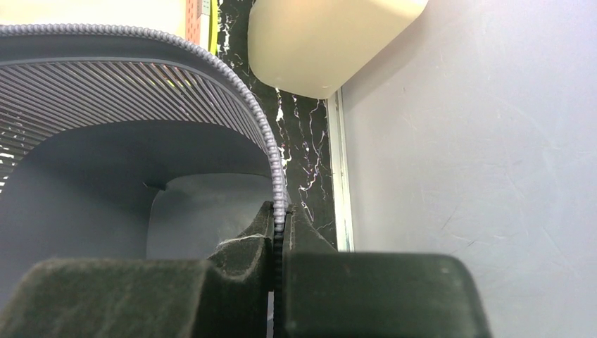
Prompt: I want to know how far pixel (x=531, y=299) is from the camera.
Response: The camera is 35.1 centimeters from pixel (x=531, y=299).

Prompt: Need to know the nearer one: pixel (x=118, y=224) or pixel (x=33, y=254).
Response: That's pixel (x=33, y=254).

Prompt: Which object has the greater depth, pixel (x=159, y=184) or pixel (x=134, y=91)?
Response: It would be pixel (x=159, y=184).

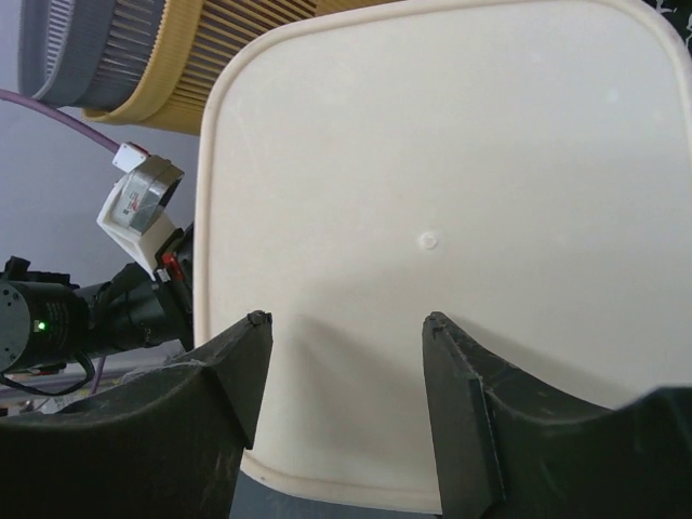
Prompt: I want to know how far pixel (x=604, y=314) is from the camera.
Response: The camera is 13.0 centimeters from pixel (x=604, y=314).

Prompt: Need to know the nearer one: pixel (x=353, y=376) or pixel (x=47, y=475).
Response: That's pixel (x=47, y=475).

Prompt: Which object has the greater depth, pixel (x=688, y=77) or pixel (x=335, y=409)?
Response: It would be pixel (x=335, y=409).

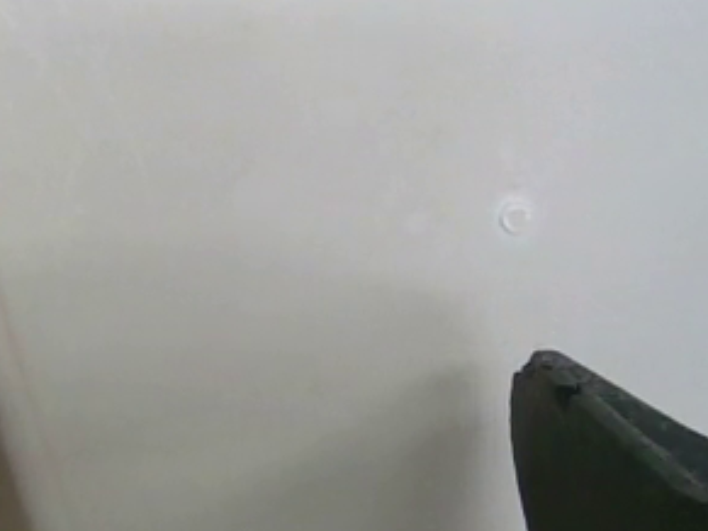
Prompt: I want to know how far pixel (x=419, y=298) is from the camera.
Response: The camera is 15.9 centimeters from pixel (x=419, y=298).

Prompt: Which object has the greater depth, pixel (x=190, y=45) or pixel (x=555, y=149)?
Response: It would be pixel (x=555, y=149).

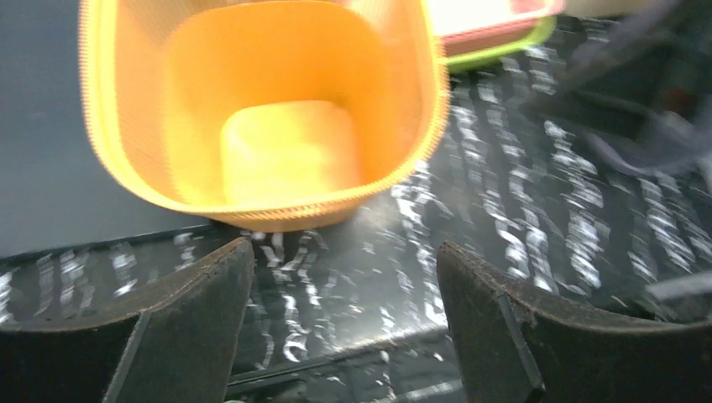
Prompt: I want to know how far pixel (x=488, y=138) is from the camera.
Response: The camera is 57.9 centimeters from pixel (x=488, y=138).

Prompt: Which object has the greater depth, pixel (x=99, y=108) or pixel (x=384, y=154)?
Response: It would be pixel (x=384, y=154).

